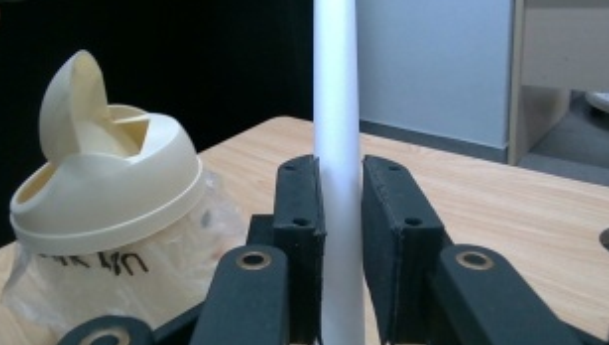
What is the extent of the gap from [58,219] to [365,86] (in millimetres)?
1770

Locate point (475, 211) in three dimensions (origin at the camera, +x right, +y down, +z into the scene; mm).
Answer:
(172, 39, 435)

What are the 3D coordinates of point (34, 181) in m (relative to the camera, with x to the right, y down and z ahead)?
(-0.194, 0.006, 0.307)

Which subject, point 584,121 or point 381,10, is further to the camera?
point 584,121

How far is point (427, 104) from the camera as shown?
174.2cm

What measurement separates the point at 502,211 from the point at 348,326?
390 millimetres

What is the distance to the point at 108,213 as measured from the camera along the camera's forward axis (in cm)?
26.2

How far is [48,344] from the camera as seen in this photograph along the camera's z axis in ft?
1.216

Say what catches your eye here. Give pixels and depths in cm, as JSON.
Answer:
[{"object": "cream bin", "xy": [106, 189], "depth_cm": 26.1}]

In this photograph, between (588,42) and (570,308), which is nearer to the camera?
(570,308)

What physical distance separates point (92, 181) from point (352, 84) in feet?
0.698

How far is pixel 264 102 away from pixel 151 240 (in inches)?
55.73

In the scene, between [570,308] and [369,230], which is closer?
[369,230]

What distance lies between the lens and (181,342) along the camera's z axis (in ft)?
0.212

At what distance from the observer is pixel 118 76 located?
1.197 metres

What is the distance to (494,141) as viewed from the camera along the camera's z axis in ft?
5.282

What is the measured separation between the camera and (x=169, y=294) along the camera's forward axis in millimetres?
288

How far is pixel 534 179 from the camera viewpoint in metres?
0.467
